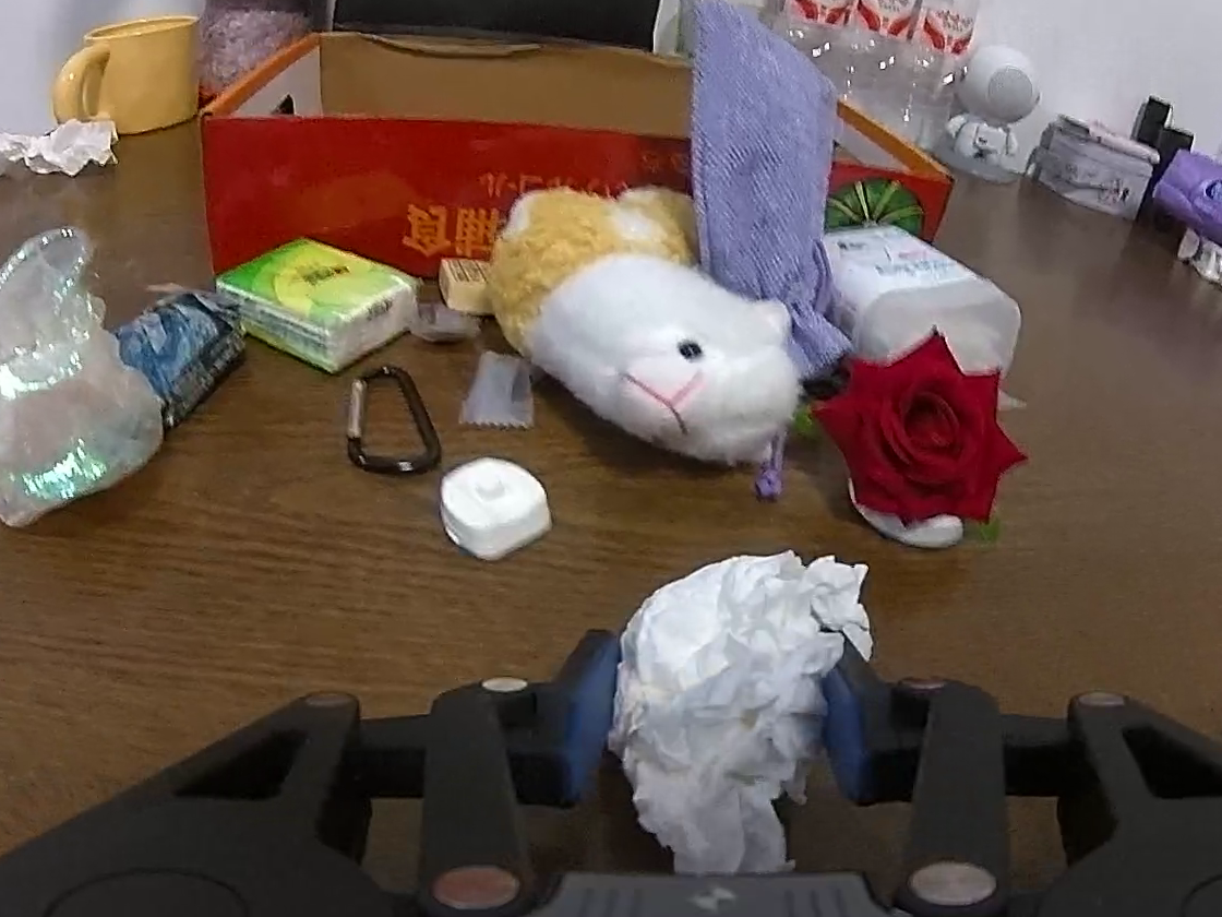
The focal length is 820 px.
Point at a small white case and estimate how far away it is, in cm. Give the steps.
Location: (495, 507)
Endpoints: (444, 529), (541, 483)
Apparent span = √((541 - 444)² + (529 - 483)²) = 107 px
Actual span ≈ 2.9 cm
Distance from the camera = focal length × actual span / apparent span = 820 × 2.9 / 107 = 22.2 cm
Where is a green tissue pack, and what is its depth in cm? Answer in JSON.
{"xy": [319, 302], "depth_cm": 25.3}
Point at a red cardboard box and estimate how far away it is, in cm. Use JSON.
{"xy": [340, 177], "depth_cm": 28.5}
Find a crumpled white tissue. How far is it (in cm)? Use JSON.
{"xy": [744, 646], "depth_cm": 12.8}
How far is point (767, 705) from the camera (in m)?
0.12
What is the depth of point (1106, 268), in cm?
57.2
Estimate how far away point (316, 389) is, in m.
0.25
